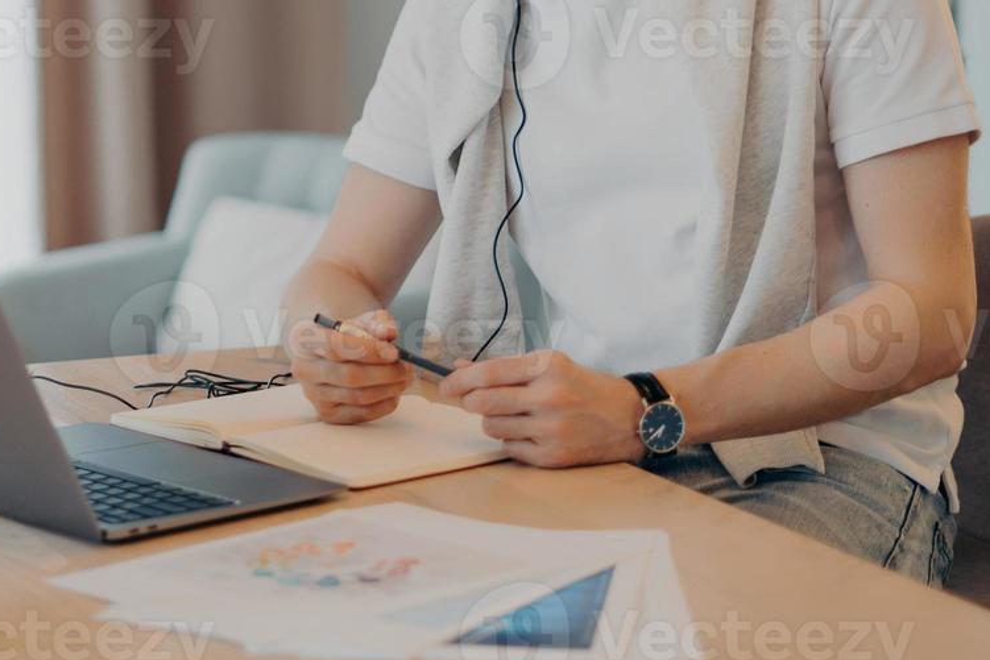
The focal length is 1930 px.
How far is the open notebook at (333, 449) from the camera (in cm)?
140.8
